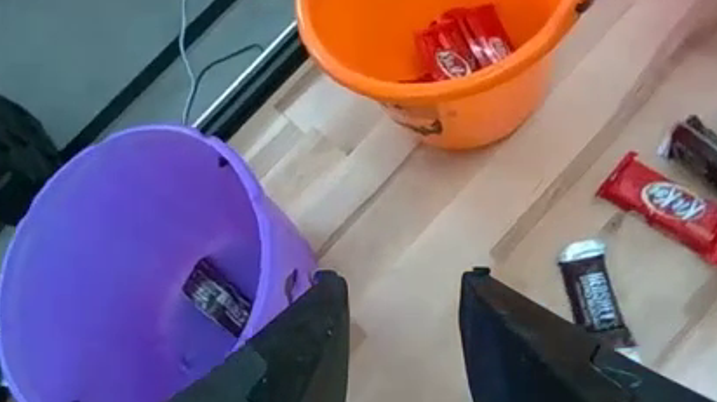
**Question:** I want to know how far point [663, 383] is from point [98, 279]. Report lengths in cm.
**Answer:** Approximately 38.0 cm.

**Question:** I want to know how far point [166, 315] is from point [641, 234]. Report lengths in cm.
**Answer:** Approximately 33.6 cm.

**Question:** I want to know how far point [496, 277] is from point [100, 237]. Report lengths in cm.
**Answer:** Approximately 26.6 cm.

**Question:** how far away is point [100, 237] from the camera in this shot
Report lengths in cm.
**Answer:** It's 37.6 cm away.

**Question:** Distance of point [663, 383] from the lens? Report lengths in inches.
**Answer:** 2.5 in from the camera.

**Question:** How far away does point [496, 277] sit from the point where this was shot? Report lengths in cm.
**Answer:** Close to 37.5 cm.

